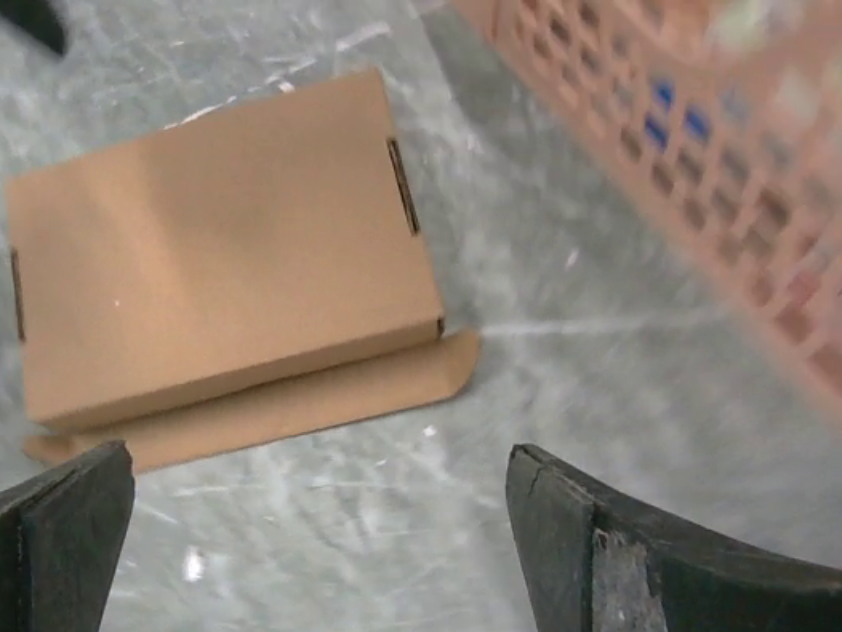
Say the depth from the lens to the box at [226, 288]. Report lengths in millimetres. 291 millimetres.
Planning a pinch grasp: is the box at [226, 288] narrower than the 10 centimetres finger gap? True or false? False.
